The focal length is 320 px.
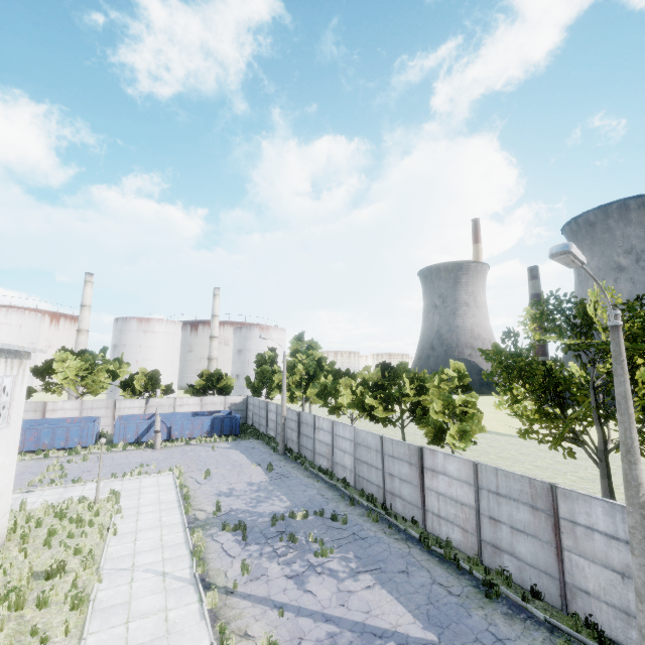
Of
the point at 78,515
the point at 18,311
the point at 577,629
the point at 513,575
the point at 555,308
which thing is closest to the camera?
the point at 577,629

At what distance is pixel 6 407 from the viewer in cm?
1298

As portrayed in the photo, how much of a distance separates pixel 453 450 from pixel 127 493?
19.8m

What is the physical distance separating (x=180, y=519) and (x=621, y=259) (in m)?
91.7

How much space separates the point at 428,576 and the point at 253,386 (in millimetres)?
34953

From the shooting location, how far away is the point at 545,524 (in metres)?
10.6

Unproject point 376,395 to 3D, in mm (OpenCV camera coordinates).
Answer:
(3952, 5356, 23641)

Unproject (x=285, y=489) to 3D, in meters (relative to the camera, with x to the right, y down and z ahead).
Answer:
(-2.27, 10.30, 19.91)

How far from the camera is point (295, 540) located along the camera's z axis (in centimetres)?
1355

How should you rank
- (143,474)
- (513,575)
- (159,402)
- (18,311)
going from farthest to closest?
1. (18,311)
2. (159,402)
3. (143,474)
4. (513,575)

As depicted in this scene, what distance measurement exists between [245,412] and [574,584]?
37.8 meters

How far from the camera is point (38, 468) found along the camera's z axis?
23484mm

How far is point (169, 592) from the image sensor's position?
10688mm

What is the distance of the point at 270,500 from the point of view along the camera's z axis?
717 inches

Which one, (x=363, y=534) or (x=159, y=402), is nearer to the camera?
(x=363, y=534)

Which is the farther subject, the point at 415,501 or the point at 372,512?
the point at 372,512

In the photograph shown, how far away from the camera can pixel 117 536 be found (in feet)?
46.4

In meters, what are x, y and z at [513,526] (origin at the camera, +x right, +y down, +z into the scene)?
(6.80, 7.26, 11.48)

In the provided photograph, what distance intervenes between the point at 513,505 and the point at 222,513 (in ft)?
43.5

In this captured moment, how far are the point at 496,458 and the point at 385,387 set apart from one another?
1288cm

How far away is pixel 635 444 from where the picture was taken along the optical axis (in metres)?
7.80

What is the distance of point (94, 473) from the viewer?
22.5 m
